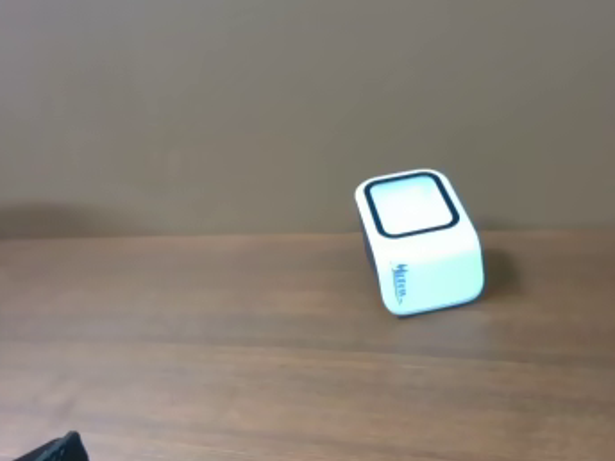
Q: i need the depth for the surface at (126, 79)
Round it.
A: 28 in
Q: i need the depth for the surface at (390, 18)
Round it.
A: 22 in
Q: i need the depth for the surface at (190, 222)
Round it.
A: 30 in
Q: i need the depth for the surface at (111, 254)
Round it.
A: 30 in
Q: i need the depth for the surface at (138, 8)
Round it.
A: 26 in
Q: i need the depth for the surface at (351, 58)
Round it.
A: 23 in
